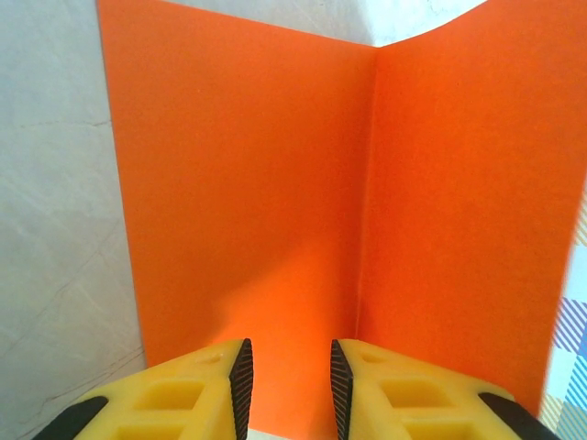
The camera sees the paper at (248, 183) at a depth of 10cm.
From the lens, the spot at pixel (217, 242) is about 9cm away.
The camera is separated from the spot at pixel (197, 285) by 9cm.
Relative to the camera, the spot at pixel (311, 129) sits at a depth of 11cm.
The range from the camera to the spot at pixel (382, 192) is 12cm.
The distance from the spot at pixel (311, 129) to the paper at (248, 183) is 3cm.
